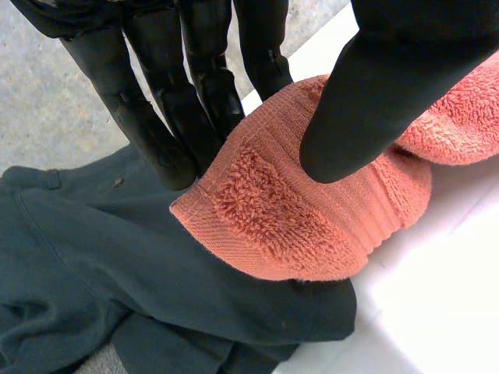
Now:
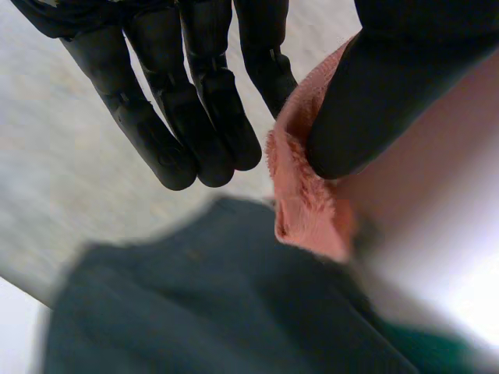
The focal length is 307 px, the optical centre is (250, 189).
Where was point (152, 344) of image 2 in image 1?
[87, 237]
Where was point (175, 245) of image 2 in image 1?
[100, 173]
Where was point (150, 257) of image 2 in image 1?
[77, 182]
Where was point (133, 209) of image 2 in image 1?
[54, 139]
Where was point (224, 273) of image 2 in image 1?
[145, 193]
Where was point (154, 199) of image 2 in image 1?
[77, 131]
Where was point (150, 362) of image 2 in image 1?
[85, 249]
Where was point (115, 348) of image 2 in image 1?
[54, 241]
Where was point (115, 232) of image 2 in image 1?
[34, 160]
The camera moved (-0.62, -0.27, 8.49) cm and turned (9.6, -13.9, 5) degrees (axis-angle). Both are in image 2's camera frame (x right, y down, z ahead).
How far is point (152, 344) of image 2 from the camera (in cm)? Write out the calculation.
Same point in image 1: (87, 237)
Lens distortion: small
Corrected for the turn = (87, 237) rotated by (-9.6, 13.9, -5) degrees = (175, 295)
Parallax in y = 295 - 344 = -49 px
Pixels from centre = 295 - 189 = 106 px
Depth = (focal length * move down - pixels from centre * move ahead) / parallax = (307 * (-0.27) - 106 * 8.49) / (-49) = (-82.89 - 899.94) / (-49) = -982.83 / (-49) = 20.1 cm
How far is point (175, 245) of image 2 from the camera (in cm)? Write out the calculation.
Same point in image 1: (100, 173)
Lens distortion: small
Corrected for the turn = (100, 173) rotated by (-9.6, 13.9, -5) degrees = (185, 233)
Parallax in y = 233 - 245 = -12 px
Pixels from centre = 233 - 189 = 44 px
Depth = (focal length * move down - pixels from centre * move ahead) / parallax = (307 * (-0.27) - 44 * 8.49) / (-12) = (-82.89 - 373.56) / (-12) = -456.45 / (-12) = 38.0 cm
